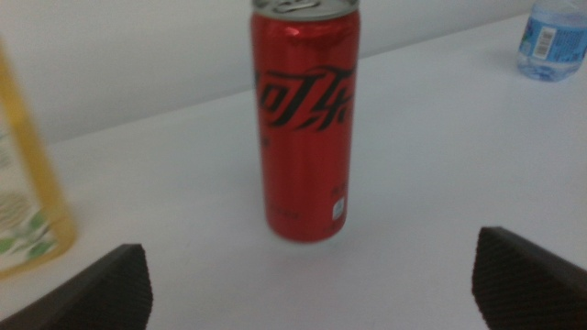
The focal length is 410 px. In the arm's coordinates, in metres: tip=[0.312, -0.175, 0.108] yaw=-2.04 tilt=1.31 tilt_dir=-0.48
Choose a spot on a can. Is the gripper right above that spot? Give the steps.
Can: pixel (304, 128)
Spot straight below the gripper: below the picture
Gap right in the picture ≈ 0.003 m
Gap up in the picture ≈ 0.108 m
Picture right, in the arm's axes = (cos(yaw), sin(yaw)) = (cos(-2.04), sin(-2.04)) = (-0.452, -0.892)
Picture up, in the arm's axes = (-sin(yaw), cos(yaw)) = (0.892, -0.452)
Move = gap right · picture right + gap up · picture up = 0.003 · (-0.452, -0.892) + 0.108 · (0.892, -0.452) = (0.095, -0.051) m
Goal = tip + move = (0.312, -0.175) + (0.095, -0.051) = (0.407, -0.226) m
Length of the move = √(0.095² + (-0.051)²) = 0.108 m
Lined up (within 0.02 m)? 0.108 ≥ 0.02, so no
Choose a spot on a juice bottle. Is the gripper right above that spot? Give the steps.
Juice bottle: pixel (22, 202)
Spot straight below the gripper: below the picture
Gap right in the picture ≈ -0.161 m
Gap up in the picture ≈ 0.108 m
Picture right, in the arm's axes = (cos(yaw), sin(yaw)) = (cos(-2.04), sin(-2.04)) = (-0.452, -0.892)
Picture up, in the arm's axes = (-sin(yaw), cos(yaw)) = (0.892, -0.452)
Move = gap right · picture right + gap up · picture up = -0.161 · (-0.452, -0.892) + 0.108 · (0.892, -0.452) = (0.169, 0.095) m
Goal = tip + move = (0.312, -0.175) + (0.169, 0.095) = (0.481, -0.080) m
Length of the move = √(0.169² + 0.095²) = 0.194 m
Lined up (within 0.02 m)? 0.194 ≥ 0.02, so no
